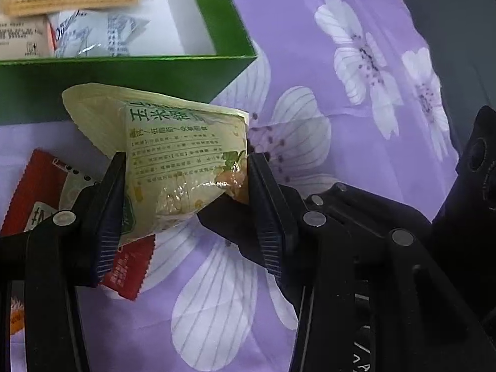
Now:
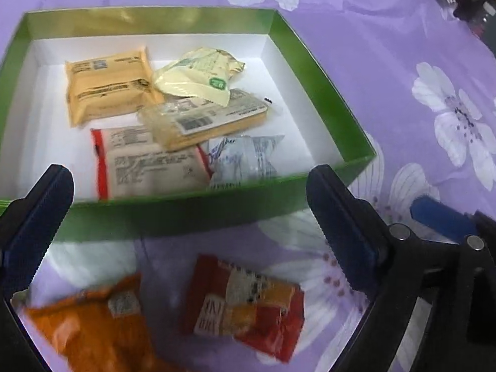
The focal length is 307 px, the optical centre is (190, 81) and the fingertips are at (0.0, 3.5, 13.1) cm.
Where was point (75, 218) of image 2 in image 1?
out of view
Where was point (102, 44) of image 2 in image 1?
out of view
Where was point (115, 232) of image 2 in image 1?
out of view
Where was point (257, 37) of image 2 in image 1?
out of view
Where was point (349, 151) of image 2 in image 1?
[226, 49]
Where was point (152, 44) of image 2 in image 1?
out of view
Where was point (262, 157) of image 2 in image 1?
[115, 36]
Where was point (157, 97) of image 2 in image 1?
out of view
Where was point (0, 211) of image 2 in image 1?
out of view
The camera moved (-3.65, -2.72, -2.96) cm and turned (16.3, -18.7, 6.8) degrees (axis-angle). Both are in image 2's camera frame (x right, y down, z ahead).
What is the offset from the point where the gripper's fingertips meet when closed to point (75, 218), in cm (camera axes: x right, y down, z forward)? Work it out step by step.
Match in image 1: out of view, so can't triangulate
Estimated depth ≈ 15.4 cm
Right of the camera ≈ -6.6 cm
Down from the camera ≈ 7.8 cm
From the fingertips = (right, down, depth) - fingertips = (-6.6, 7.8, 15.4) - (0.0, 3.5, 13.1) = (-6.6, 4.3, 2.3) cm
Between the fingers? no
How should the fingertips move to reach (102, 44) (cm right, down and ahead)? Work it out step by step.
Match in image 1: out of view, so can't triangulate
Estimated depth ≈ 31.0 cm
Right of the camera ≈ -9.2 cm
Down from the camera ≈ -3.9 cm
From the fingertips = (right, down, depth) - fingertips = (-9.2, -3.9, 31.0) - (0.0, 3.5, 13.1) = (-9.2, -7.4, 17.9) cm
Between the fingers? no
